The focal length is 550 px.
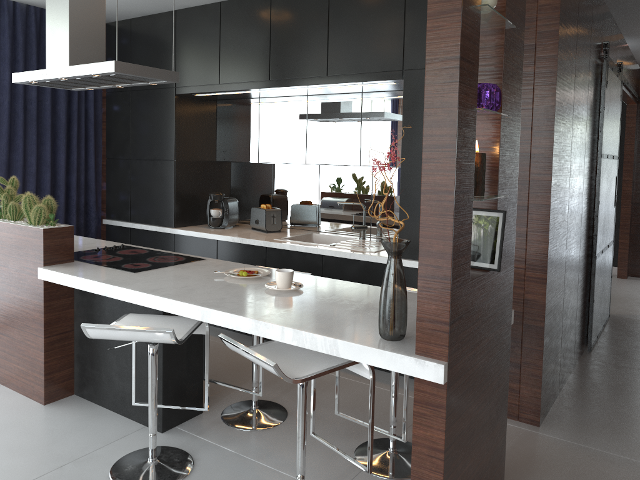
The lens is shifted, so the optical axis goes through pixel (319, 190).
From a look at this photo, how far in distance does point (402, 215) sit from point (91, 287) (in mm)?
1813

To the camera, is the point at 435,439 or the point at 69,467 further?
the point at 69,467

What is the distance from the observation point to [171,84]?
179 inches

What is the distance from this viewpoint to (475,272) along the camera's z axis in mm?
1965

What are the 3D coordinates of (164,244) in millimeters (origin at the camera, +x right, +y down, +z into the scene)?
(-1322, 457, 4678)

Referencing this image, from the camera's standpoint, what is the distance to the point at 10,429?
2722mm

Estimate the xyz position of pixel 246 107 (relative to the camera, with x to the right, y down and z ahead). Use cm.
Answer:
(-63, -72, 474)

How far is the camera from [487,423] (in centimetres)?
208

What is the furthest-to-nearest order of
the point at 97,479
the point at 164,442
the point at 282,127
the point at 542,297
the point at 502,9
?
1. the point at 282,127
2. the point at 542,297
3. the point at 164,442
4. the point at 97,479
5. the point at 502,9

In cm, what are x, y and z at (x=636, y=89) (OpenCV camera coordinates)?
(367, -118, 640)

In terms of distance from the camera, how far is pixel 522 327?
291 centimetres

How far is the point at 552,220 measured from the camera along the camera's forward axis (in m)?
2.86

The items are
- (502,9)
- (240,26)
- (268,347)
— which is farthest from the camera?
(240,26)

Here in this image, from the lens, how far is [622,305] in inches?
214

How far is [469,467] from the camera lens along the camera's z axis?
192cm

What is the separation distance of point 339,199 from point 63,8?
2.36 meters

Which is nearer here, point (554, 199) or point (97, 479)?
point (97, 479)

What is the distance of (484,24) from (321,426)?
208 centimetres

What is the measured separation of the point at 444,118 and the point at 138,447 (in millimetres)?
2088

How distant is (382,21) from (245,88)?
119 cm

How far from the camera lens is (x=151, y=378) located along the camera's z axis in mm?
2377

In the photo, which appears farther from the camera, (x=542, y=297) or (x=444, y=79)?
(x=542, y=297)

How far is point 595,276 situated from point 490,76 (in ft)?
8.63
